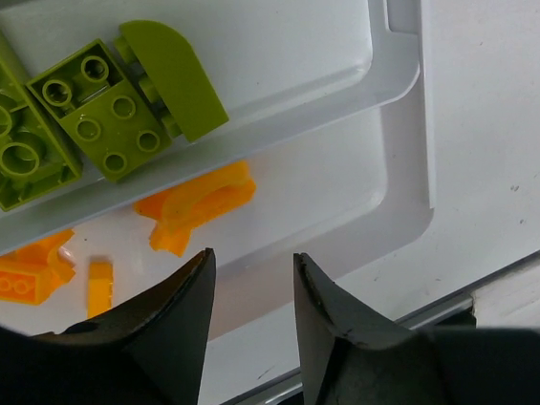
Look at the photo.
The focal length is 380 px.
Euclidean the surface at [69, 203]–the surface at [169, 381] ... 0.11 m
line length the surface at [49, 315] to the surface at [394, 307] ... 0.24 m
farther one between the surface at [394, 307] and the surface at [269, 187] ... the surface at [394, 307]
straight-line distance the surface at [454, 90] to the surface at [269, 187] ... 0.13 m
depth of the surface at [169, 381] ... 0.08 m
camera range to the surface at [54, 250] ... 0.17 m
